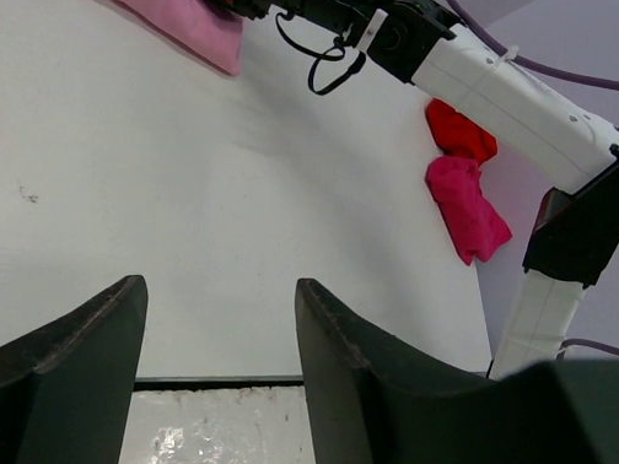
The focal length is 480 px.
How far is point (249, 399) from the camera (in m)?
0.470
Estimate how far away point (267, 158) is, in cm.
57.9
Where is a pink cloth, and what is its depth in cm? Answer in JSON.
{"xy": [480, 231], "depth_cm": 84.1}
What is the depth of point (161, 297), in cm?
43.5
